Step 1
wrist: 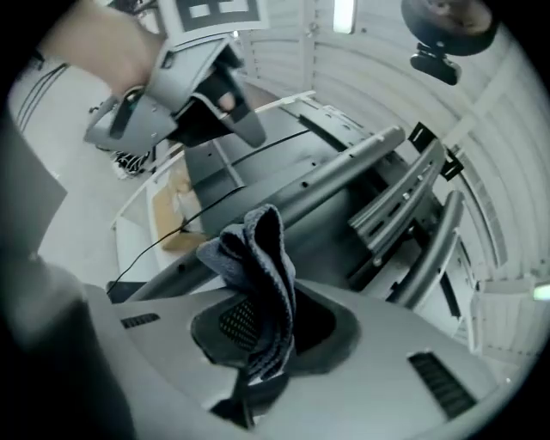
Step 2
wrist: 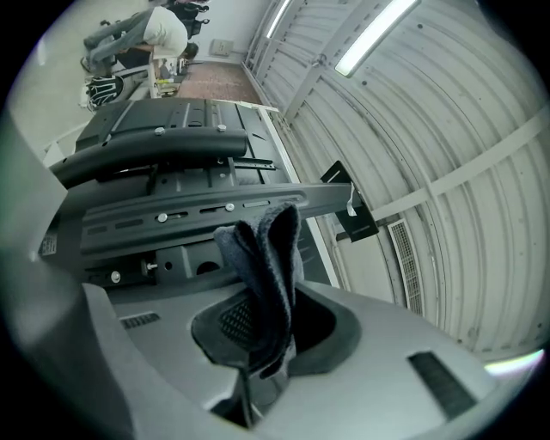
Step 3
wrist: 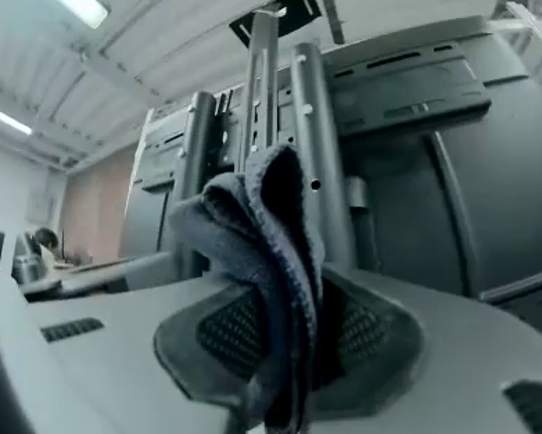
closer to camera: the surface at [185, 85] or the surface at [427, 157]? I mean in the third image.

the surface at [427, 157]

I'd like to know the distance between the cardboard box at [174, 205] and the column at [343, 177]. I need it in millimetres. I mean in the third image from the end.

about 744 mm

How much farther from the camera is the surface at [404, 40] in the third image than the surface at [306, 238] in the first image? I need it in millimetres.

68 mm

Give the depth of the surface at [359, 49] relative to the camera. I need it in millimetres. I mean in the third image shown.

about 362 mm

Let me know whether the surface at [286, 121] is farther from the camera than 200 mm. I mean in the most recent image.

yes

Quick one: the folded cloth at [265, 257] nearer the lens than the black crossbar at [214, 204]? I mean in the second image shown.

yes

